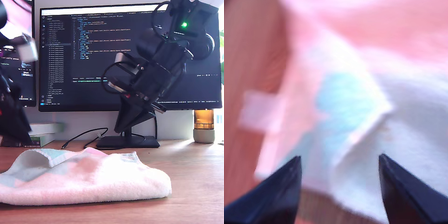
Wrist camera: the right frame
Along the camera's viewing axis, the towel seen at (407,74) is 19.5 cm out.
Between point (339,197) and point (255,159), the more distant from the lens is point (255,159).
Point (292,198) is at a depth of 11.4 cm.
